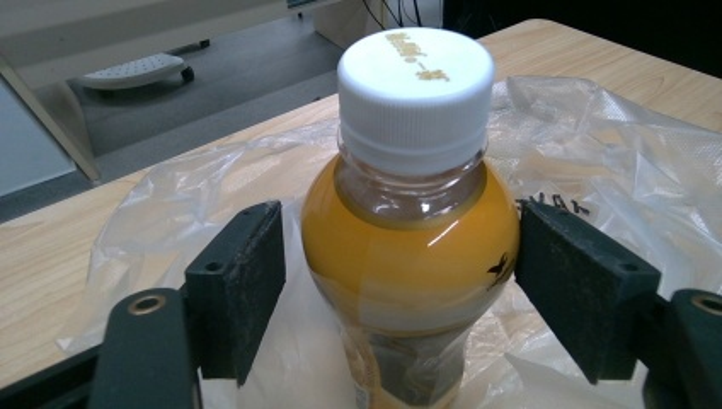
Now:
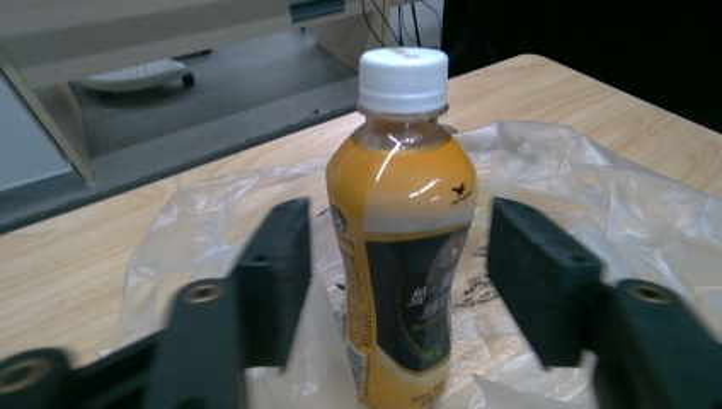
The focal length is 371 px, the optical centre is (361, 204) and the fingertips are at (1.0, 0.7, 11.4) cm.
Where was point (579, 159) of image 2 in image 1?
[600, 115]
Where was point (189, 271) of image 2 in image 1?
[170, 251]
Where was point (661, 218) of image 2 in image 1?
[697, 175]
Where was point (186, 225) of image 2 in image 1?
[163, 203]
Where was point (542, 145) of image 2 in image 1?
[557, 102]
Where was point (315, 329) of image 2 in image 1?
[309, 309]
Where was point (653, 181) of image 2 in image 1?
[686, 134]
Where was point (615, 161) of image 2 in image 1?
[642, 115]
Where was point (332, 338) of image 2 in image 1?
[329, 324]
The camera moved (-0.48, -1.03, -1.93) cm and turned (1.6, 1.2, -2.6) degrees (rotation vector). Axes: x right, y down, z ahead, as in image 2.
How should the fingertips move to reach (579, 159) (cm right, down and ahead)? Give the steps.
In image 1: (600, 115)
Lens distortion: small
Without the rotation = (600, 115) rotated by (-1.6, -1.2, 2.6) degrees = (591, 137)
Shift in y = 137 - 159 = -22 px
Pixels from centre = 137 - 204 = -67 px
Depth = (focal length * move down - pixels from centre * move ahead) / shift = (371 * (-1.03) - (-67) * (-1.93)) / (-22) = (-382.13 - 129.31) / (-22) = -511.44 / (-22) = 23.2 cm
Right of the camera ~ 13.8 cm
Down from the camera ~ -2.9 cm
From the fingertips = (right, down, depth) - fingertips = (13.8, -2.9, 23.2) - (1.0, 0.7, 11.4) = (12.8, -3.6, 11.8) cm
Between the fingers? no
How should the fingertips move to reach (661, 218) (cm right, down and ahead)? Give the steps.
In image 1: (697, 175)
Lens distortion: small
Without the rotation = (697, 175) rotated by (-1.6, -1.2, 2.6) degrees = (683, 201)
Shift in x = 683 - 661 = 22 px
Pixels from centre = 683 - 361 = 322 px
Depth = (focal length * move right - pixels from centre * move ahead) / shift = (371 * (-0.48) - 322 * (-1.93)) / 22 = (-178.08 - (-621.46)) / 22 = 443.38 / 22 = 20.2 cm
Right of the camera ~ 16.6 cm
Down from the camera ~ 0.8 cm
From the fingertips = (right, down, depth) - fingertips = (16.6, 0.8, 20.2) - (1.0, 0.7, 11.4) = (15.6, 0.1, 8.8) cm
Between the fingers? no
